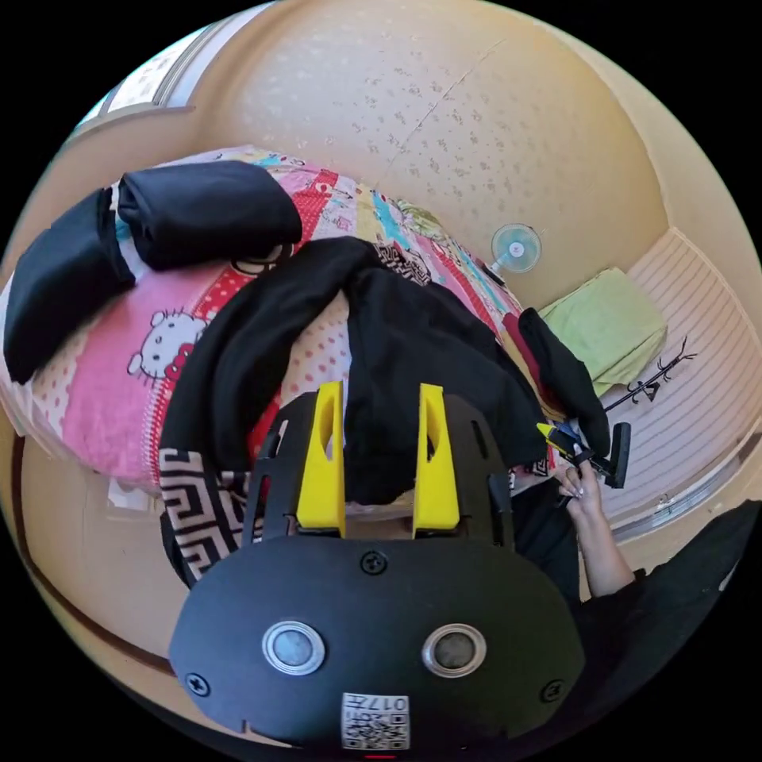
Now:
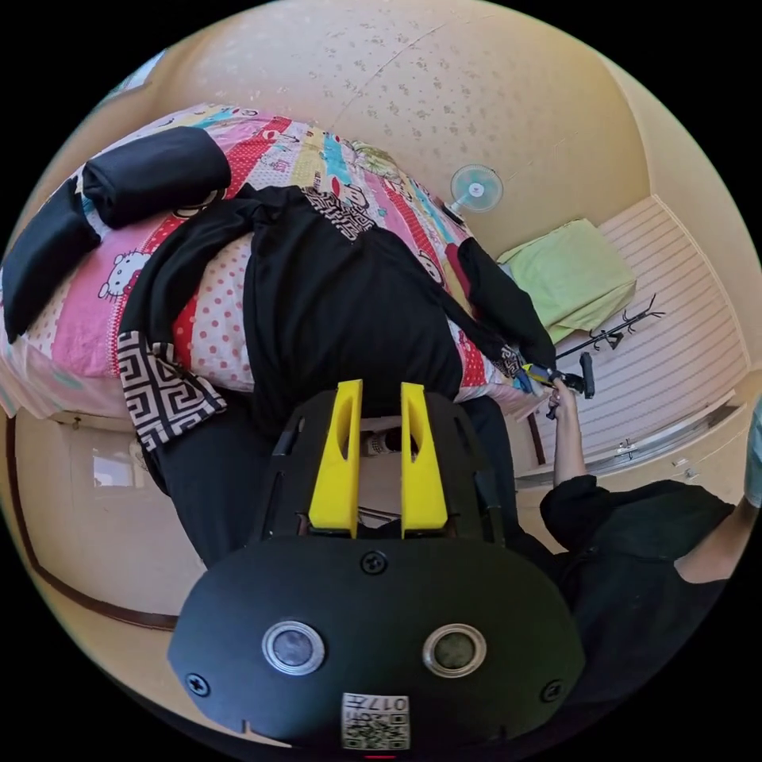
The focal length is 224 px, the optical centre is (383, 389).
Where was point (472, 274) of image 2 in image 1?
[539, 351]
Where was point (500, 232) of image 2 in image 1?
[539, 292]
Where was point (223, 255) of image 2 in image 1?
[306, 338]
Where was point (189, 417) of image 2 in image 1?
hidden
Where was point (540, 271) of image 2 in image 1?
[577, 327]
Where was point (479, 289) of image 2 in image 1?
[550, 370]
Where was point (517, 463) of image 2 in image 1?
hidden
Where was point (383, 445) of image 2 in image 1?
hidden
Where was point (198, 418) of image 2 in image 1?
hidden
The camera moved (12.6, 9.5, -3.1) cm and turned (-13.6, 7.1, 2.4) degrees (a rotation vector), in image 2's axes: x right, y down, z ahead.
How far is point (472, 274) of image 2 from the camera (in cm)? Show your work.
Same point in image 1: (539, 351)
Lens distortion: too large to triangulate
Depth ~ 68.0 cm
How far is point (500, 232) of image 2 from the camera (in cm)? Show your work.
Same point in image 1: (539, 292)
Lens distortion: too large to triangulate
Depth ~ 200.1 cm
